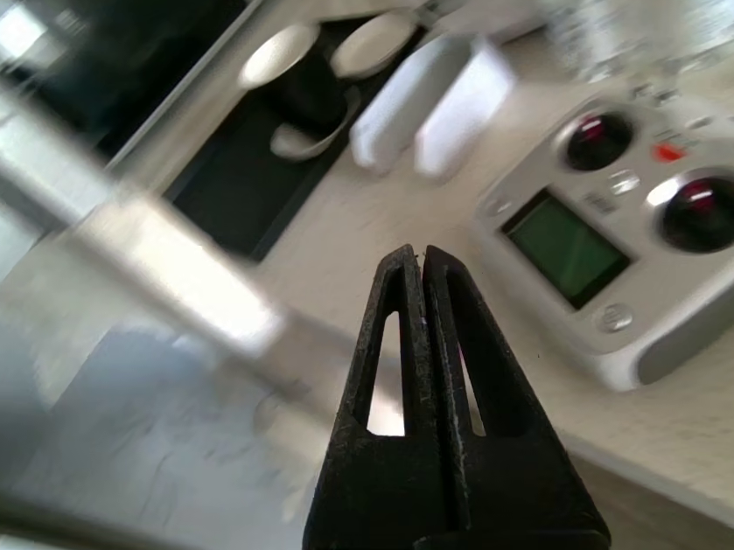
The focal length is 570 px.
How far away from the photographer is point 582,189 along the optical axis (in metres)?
0.358

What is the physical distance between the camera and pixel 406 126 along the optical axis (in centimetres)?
56.3

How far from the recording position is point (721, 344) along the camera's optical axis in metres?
0.311

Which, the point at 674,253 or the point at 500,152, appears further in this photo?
the point at 500,152

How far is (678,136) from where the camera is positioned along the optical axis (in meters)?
0.339

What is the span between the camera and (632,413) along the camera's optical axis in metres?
0.315

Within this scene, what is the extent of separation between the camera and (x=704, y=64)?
417mm

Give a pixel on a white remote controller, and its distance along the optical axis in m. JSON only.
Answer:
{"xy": [651, 229], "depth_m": 0.319}

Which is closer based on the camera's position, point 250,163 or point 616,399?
point 616,399

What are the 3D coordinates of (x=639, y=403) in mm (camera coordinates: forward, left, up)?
(316, -154, -73)

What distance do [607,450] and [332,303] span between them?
25.3cm

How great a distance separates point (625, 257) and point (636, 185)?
0.162 ft

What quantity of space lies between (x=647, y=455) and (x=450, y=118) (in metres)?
0.321

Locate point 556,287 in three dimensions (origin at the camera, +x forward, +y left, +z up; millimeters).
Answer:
(336, -113, -7)

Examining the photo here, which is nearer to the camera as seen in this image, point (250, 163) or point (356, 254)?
point (356, 254)

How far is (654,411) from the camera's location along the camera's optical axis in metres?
0.310

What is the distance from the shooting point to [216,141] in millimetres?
784

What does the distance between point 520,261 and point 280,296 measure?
0.251 meters
